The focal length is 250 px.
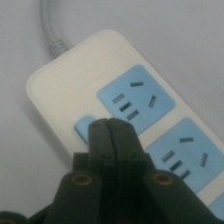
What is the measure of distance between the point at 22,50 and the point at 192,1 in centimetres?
14.3

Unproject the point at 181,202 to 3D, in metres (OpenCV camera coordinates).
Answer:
(0.017, 0.023, 0.063)

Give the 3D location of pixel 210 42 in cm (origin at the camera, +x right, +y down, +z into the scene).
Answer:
(7.5, -5.3, 20.2)

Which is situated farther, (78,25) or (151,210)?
(78,25)

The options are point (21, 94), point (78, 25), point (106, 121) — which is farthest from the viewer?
point (78, 25)

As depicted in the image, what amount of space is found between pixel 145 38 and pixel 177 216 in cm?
16.2

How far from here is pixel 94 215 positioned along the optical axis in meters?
0.056

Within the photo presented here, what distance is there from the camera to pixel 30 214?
0.146 meters

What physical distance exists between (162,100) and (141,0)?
104mm

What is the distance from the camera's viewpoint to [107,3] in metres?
0.204

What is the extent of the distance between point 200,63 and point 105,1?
0.293ft

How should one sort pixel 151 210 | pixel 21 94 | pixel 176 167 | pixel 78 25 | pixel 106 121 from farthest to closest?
pixel 78 25, pixel 21 94, pixel 176 167, pixel 106 121, pixel 151 210

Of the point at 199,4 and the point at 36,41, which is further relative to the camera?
the point at 199,4

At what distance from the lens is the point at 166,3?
210 millimetres

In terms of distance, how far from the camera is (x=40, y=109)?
0.459 feet

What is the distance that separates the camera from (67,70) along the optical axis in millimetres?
149

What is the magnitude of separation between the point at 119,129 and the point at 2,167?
0.095m

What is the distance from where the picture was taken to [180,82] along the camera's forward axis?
0.616 feet

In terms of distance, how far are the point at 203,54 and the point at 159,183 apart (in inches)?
6.02

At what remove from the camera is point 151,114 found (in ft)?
0.474

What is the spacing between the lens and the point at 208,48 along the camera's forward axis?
0.657 feet

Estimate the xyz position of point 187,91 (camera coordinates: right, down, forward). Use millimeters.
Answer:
(53, -15, 186)
